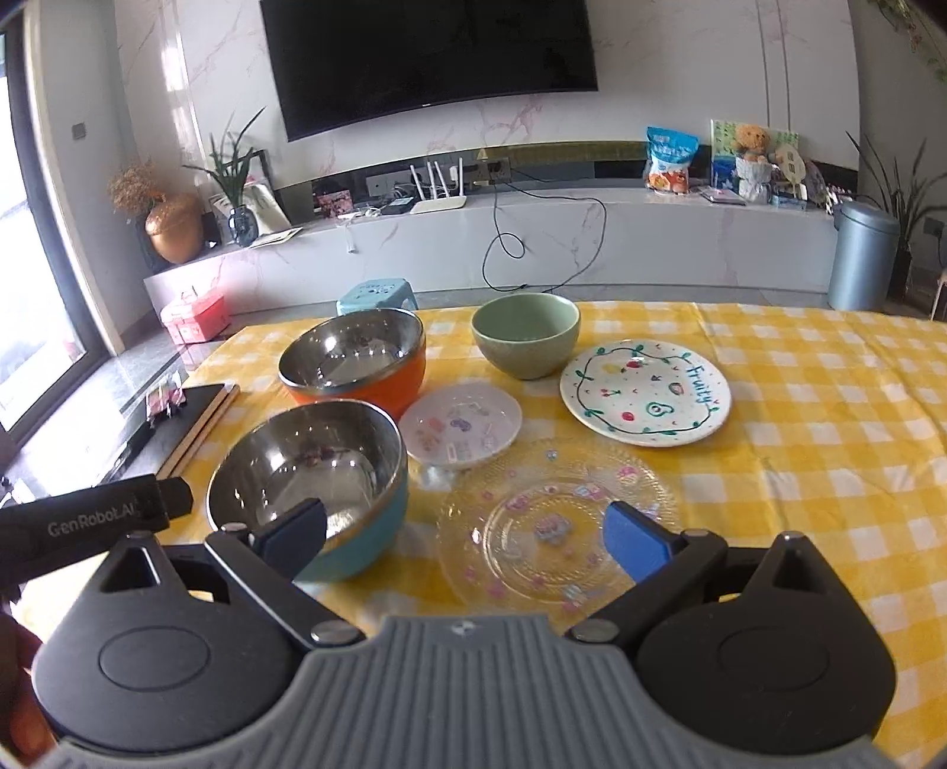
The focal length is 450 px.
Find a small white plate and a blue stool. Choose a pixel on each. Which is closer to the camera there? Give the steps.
Small white plate: pixel (461, 423), depth ≈ 34.4 cm
Blue stool: pixel (376, 296), depth ≈ 124.2 cm
Depths: 34.4 < 124.2
Closer: small white plate
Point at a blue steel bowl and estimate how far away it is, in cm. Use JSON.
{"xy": [308, 473], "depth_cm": 26.4}
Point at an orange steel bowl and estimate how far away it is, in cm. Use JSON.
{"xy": [355, 361], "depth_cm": 37.0}
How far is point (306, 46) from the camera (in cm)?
115.6
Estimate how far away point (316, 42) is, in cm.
114.5
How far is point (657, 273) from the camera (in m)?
1.336
